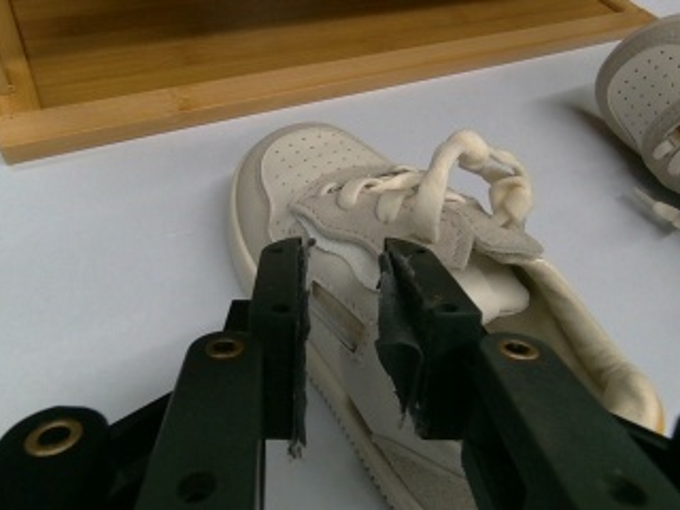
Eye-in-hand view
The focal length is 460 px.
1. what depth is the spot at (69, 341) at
149 mm.
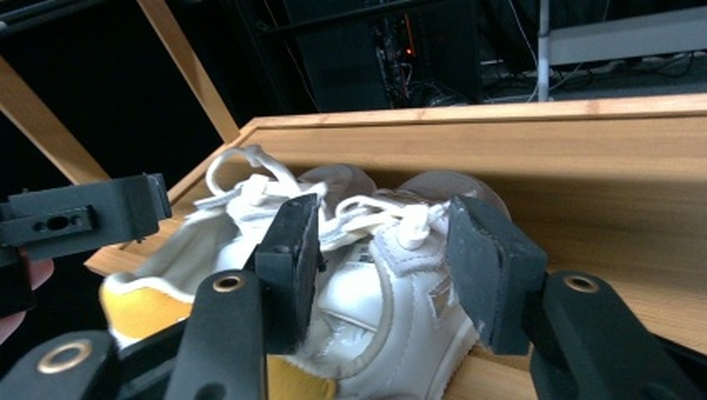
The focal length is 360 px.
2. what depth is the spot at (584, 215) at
185 mm.
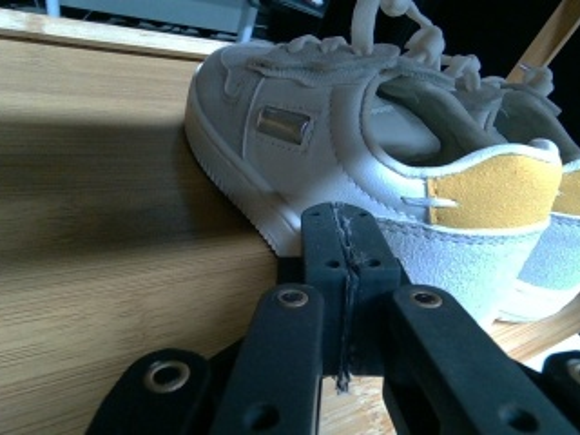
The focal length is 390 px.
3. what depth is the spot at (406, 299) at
71 mm.
